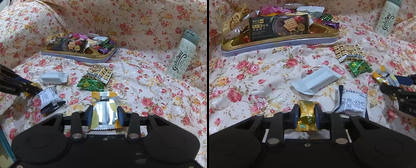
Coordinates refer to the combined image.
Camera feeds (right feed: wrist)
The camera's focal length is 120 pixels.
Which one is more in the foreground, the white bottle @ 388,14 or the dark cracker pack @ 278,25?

The dark cracker pack

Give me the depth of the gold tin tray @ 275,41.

22.5 centimeters

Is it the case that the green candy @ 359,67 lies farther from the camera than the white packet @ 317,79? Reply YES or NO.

YES

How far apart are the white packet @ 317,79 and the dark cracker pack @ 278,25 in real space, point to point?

15.0 centimeters

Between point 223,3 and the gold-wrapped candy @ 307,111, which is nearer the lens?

The gold-wrapped candy @ 307,111

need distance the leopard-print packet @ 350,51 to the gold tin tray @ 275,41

16.3 centimeters

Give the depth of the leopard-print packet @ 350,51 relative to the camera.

23.9 centimeters

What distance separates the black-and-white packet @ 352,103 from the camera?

15.8 centimeters

